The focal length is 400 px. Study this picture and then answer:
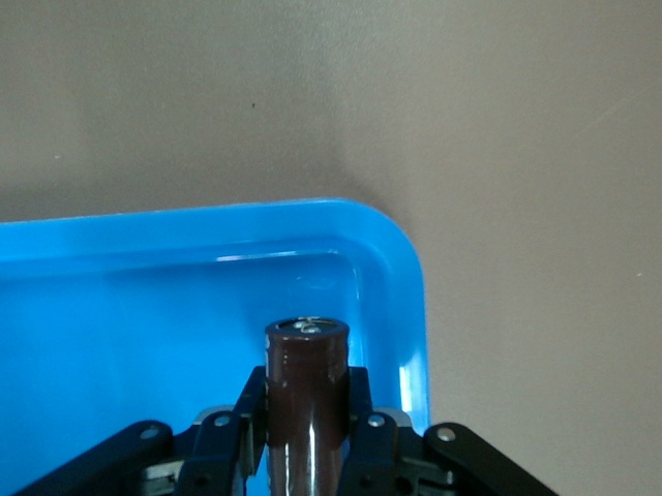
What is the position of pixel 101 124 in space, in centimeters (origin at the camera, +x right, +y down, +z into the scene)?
(-10.2, -5.6, 17.4)

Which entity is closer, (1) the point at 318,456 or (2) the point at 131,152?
(1) the point at 318,456

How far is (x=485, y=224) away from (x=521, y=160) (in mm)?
33

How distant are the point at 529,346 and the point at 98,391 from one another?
20.4 centimetres

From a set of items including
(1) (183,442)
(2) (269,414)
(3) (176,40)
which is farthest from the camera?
(3) (176,40)

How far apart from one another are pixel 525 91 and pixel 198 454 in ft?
0.61

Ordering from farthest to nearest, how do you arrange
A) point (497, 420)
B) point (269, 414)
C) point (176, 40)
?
1. point (497, 420)
2. point (176, 40)
3. point (269, 414)

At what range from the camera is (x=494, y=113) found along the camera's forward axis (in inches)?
6.98

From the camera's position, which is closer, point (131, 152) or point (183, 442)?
point (183, 442)

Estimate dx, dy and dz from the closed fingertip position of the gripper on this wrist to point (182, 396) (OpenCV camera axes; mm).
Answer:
(-61, 5, 23)

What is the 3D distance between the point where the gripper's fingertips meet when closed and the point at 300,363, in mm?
45

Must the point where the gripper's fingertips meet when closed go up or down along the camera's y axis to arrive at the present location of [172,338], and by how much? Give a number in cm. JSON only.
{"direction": "up", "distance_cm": 2.3}

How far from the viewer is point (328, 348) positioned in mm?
130

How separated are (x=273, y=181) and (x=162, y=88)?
6.2 centimetres

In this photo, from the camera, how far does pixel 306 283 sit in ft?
0.60

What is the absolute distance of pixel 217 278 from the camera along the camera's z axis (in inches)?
7.12

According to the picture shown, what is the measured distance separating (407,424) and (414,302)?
0.04 m

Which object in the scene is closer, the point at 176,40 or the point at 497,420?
the point at 176,40

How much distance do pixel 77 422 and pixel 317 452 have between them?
0.427 feet

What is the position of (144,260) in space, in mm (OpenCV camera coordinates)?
(-85, 4, 178)

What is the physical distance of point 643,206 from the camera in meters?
0.18

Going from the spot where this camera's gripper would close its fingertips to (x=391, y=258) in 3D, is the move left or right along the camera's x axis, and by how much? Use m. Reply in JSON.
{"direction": "right", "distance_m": 0.032}

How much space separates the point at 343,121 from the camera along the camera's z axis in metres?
0.18

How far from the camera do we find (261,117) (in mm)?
175

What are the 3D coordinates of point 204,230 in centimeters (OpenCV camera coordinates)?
(-4.8, -0.8, 14.8)

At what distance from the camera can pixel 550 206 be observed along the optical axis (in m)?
0.18

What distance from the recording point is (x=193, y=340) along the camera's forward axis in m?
0.18
